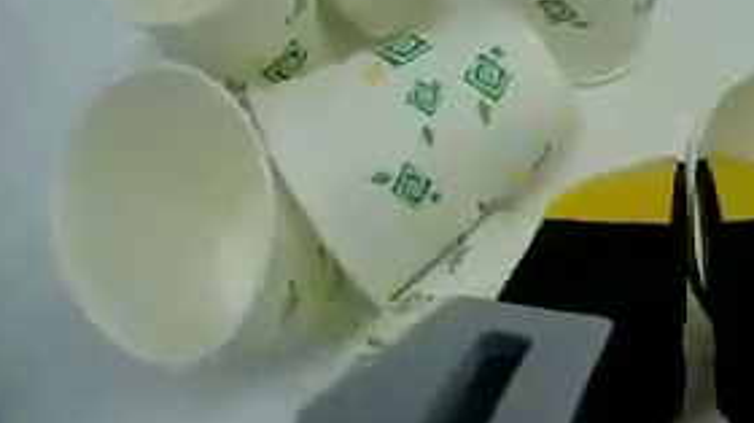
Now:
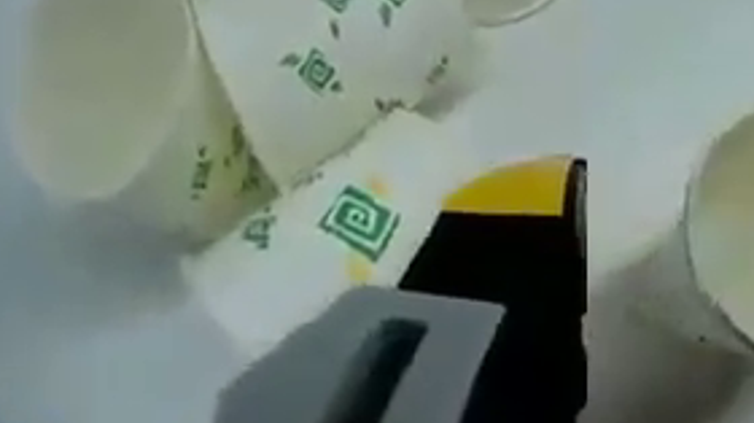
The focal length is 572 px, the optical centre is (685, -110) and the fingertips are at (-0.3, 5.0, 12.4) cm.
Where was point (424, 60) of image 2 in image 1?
[526, 154]
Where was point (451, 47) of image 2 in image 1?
[553, 132]
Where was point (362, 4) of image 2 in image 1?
[455, 103]
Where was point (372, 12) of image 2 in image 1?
[468, 111]
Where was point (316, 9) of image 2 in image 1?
[404, 115]
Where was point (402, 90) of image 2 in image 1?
[504, 188]
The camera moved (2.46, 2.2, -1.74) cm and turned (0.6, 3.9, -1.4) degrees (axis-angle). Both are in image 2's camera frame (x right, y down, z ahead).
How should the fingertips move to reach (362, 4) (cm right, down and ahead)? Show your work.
In image 1: (455, 103)
Lens distortion: significant, but it mostly cancels in the depth
Corrected for the turn = (455, 103) rotated by (-0.6, -3.9, 1.4) degrees = (402, 110)
Parallax in y = 110 - 4 = 106 px
Pixels from centre = 110 - (-110) = 220 px
Depth = (focal length * move down - pixels from centre * move ahead) / parallax = (572 * 2.2 - 220 * (-1.74)) / 106 = (1258.4 - (-382.8)) / 106 = 1641.2 / 106 = 15.5 cm
Right of the camera ≈ -10.0 cm
Down from the camera ≈ 3.5 cm
Offset = (right, down, depth) - fingertips = (-10.0, 3.5, 15.5) - (-0.3, 5.0, 12.4) = (-9.7, -1.5, 3.1) cm
Between the fingers? no
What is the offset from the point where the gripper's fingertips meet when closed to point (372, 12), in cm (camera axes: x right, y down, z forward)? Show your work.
In image 1: (468, 111)
Lens distortion: significant, but it mostly cancels in the depth
Corrected for the turn = (468, 111) rotated by (-0.6, -3.9, 1.4) degrees = (416, 118)
Parallax in y = 118 - 12 = 106 px
Pixels from centre = 118 - (-110) = 228 px
Depth = (focal length * move down - pixels from centre * move ahead) / parallax = (572 * 2.2 - 228 * (-1.74)) / 106 = (1258.4 - (-396.72)) / 106 = 1655.12 / 106 = 15.6 cm
Right of the camera ≈ -9.7 cm
Down from the camera ≈ 3.8 cm
Offset = (right, down, depth) - fingertips = (-9.7, 3.8, 15.6) - (-0.3, 5.0, 12.4) = (-9.4, -1.2, 3.2) cm
Between the fingers? no
